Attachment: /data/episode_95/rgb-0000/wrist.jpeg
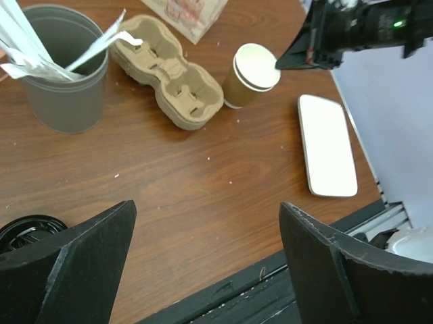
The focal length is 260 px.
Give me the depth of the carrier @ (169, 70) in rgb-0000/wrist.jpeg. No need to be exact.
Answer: 18 inches
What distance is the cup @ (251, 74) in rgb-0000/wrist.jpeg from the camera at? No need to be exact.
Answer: 18 inches
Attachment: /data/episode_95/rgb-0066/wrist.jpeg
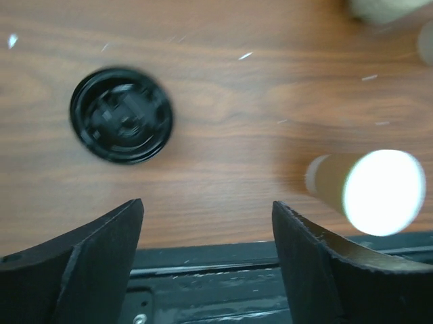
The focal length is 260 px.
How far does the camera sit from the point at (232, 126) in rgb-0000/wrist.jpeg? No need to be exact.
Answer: 22 inches
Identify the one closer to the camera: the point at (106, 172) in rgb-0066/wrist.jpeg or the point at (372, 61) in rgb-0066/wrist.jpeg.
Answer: The point at (106, 172) in rgb-0066/wrist.jpeg
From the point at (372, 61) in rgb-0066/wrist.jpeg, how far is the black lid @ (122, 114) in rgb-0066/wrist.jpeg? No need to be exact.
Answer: 13 inches
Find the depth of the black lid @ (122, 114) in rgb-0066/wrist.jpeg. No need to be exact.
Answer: 10 inches
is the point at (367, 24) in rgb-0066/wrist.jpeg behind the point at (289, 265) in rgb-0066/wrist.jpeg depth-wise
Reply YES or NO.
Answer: YES
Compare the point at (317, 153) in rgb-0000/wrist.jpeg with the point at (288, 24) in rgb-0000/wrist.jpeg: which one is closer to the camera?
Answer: The point at (317, 153) in rgb-0000/wrist.jpeg
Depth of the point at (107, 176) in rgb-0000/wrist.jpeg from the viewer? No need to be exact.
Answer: 17 inches
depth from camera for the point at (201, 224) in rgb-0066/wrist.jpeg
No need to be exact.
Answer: 13 inches
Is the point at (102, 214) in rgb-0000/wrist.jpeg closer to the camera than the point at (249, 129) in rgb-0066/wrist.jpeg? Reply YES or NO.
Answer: YES
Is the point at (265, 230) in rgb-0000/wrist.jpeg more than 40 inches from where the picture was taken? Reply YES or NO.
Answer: NO
